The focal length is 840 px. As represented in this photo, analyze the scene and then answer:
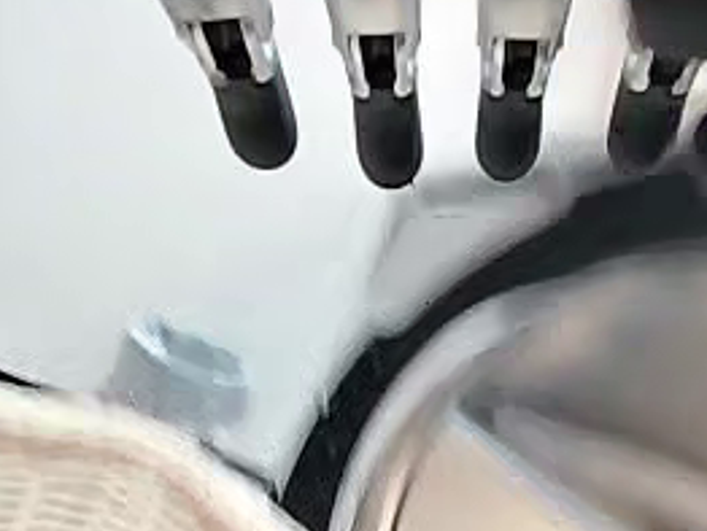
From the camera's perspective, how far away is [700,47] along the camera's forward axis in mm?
63

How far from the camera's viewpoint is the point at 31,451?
0.312 metres

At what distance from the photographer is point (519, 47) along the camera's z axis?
151mm

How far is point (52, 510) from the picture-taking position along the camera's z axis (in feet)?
1.068

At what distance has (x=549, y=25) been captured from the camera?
5.73 inches
